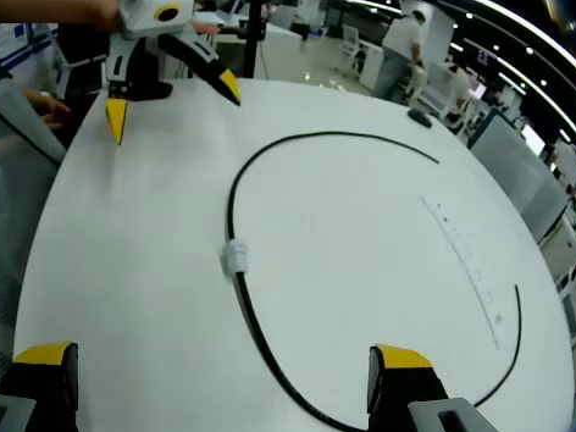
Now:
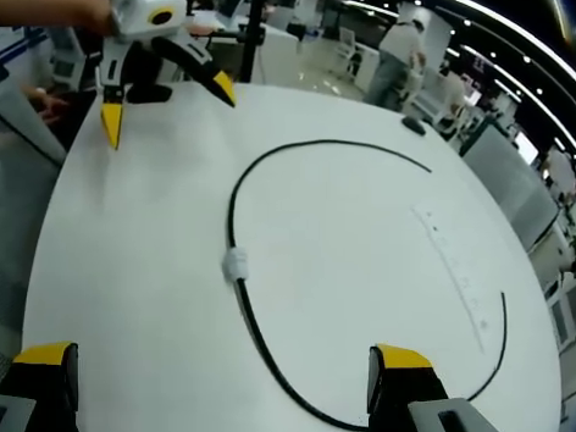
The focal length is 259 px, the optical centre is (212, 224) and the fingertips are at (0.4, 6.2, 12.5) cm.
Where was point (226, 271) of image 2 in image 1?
[225, 264]
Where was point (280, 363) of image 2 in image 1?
[280, 361]
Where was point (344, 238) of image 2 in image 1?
[351, 229]
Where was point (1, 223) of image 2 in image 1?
[3, 224]
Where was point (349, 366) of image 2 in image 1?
[354, 364]
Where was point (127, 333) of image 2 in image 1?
[128, 330]
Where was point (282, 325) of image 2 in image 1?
[284, 319]
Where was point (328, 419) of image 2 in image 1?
[330, 420]
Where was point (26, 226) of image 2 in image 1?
[26, 226]
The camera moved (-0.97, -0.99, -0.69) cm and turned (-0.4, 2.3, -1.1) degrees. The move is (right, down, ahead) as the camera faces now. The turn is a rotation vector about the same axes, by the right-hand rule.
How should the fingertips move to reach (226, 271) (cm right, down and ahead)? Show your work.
In image 1: (225, 264)
Lens distortion: too large to triangulate
Estimated depth ≈ 25.4 cm
Right of the camera ≈ 1.5 cm
Down from the camera ≈ 4.7 cm
Offset = (right, down, depth) − fingertips = (1.5, 4.7, 25.4) − (0.4, 6.2, 12.5) = (1.1, -1.5, 12.9) cm
Would closing now pinch that exact spot? no
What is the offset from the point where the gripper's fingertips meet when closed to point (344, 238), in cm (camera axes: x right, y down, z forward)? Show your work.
In image 1: (351, 229)
Lens distortion: too large to triangulate
Estimated depth ≈ 29.6 cm
Right of the camera ≈ 16.7 cm
Down from the camera ≈ 1.8 cm
Offset = (right, down, depth) − fingertips = (16.7, 1.8, 29.6) − (0.4, 6.2, 12.5) = (16.3, -4.4, 17.1) cm
Would closing now pinch that exact spot? no
